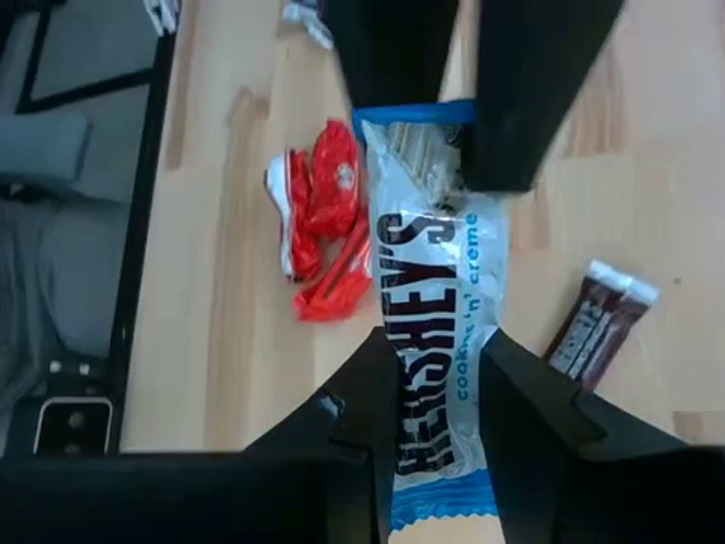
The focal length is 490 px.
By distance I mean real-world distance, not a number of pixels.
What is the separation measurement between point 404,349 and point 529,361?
0.022m

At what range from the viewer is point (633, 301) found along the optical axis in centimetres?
21.2

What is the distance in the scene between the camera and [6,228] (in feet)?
2.075

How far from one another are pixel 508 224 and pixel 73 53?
2.378 meters

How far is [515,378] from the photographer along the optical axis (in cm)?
7.8

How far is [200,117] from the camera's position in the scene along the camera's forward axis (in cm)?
37.1

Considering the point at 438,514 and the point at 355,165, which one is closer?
the point at 438,514

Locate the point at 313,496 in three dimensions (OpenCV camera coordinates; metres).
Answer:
(-0.004, 0.016, 0.036)

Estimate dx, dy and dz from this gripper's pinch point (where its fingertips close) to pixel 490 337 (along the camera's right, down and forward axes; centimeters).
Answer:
(0.6, -0.5, -1.4)

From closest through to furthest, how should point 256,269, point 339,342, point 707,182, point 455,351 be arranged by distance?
point 455,351, point 707,182, point 339,342, point 256,269

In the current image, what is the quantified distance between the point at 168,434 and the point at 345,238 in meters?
0.163

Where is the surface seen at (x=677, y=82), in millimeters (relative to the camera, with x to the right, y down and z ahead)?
(159, -96, 234)

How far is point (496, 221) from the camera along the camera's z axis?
88 mm

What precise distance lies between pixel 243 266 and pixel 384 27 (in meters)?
0.240

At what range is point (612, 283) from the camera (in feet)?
0.713

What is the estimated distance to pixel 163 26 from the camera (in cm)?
41.2

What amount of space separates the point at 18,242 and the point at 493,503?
69.6 centimetres

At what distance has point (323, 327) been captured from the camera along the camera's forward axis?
0.931 feet

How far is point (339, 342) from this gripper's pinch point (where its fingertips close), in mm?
174

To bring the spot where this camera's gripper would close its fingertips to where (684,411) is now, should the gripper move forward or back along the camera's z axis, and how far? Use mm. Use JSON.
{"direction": "forward", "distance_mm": 92}

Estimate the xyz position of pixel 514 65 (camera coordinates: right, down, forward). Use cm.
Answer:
(2.3, -3.1, 7.2)

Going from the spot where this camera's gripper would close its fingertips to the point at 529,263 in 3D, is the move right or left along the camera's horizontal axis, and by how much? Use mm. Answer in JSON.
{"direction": "right", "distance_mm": 66}

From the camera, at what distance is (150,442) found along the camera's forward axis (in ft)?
1.031

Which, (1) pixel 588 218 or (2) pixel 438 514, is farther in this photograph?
(1) pixel 588 218

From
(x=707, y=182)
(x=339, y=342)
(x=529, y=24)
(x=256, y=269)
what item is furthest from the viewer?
(x=256, y=269)
